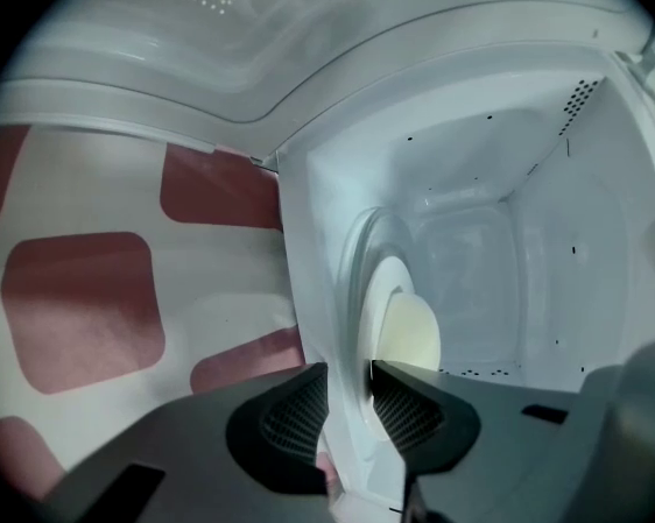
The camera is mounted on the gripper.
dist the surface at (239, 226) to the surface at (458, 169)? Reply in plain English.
About 22.8 cm, straight-line.
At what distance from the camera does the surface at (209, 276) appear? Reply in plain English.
9.6 cm or so.
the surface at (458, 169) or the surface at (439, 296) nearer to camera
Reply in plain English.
the surface at (458, 169)
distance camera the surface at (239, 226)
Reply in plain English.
Depth: 11.4 cm.
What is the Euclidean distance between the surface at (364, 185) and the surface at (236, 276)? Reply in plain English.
~12.4 cm
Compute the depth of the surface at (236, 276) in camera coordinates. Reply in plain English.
10.8 cm.
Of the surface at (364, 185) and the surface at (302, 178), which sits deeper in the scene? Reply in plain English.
That's the surface at (364, 185).
